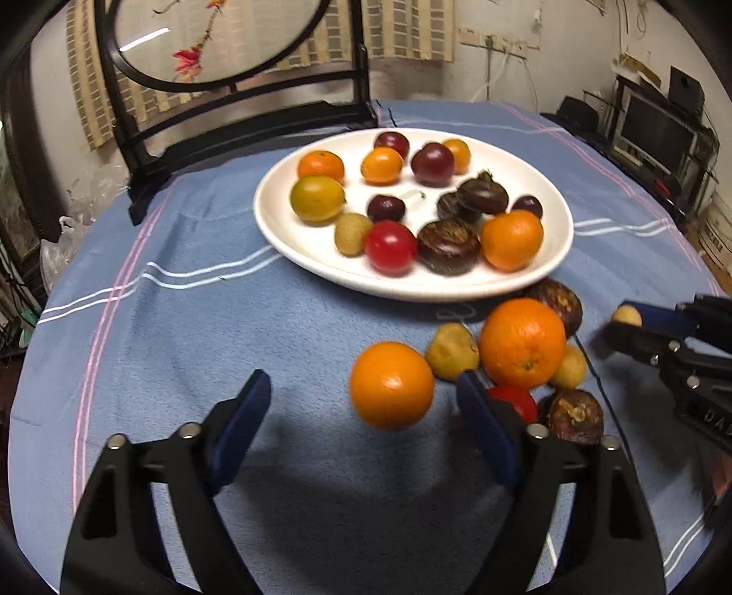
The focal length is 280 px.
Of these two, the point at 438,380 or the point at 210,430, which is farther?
the point at 438,380

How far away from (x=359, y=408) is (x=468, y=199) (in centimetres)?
14.1

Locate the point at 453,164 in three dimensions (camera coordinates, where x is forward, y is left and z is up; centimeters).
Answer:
(22.5, -8.2, 12.4)

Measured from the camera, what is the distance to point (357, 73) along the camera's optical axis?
11.06 inches

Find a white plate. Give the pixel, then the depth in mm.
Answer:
(555,256), 137 mm

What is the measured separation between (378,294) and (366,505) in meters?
0.099

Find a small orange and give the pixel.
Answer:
(391, 386)

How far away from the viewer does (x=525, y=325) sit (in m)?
0.106

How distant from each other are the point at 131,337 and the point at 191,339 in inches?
1.90

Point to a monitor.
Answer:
(654, 123)

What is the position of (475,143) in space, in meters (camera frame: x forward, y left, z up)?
(0.257, -0.124, 0.173)

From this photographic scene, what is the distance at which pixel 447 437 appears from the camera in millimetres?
115

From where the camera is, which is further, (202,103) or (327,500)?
(202,103)

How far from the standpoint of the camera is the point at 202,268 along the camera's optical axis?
7.79 inches

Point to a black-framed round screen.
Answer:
(228,41)

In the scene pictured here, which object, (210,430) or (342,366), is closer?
(210,430)

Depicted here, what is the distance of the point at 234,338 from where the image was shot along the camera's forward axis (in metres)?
0.155

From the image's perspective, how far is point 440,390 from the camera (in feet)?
0.428

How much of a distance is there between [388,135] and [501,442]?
0.276m

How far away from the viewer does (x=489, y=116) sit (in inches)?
17.36

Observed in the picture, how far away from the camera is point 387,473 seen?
4.22 inches
